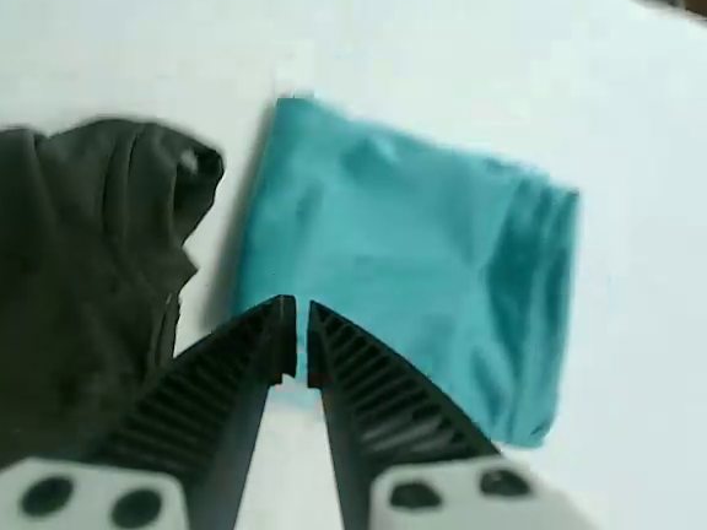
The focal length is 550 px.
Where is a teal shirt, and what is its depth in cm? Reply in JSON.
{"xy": [413, 248], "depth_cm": 26.7}
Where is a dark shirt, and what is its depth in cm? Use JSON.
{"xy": [46, 285], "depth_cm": 21.7}
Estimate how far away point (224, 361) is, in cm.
10.8
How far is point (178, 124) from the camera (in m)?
0.269
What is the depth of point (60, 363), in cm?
21.8
